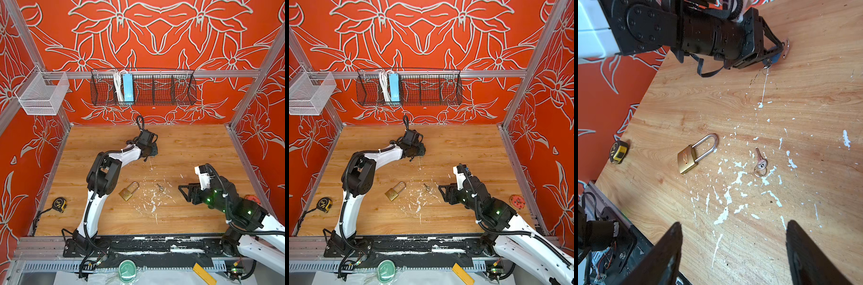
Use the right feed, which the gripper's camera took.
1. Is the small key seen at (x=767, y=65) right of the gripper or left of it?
Right
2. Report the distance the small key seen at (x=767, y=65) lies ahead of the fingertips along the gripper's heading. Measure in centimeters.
32.7 centimeters
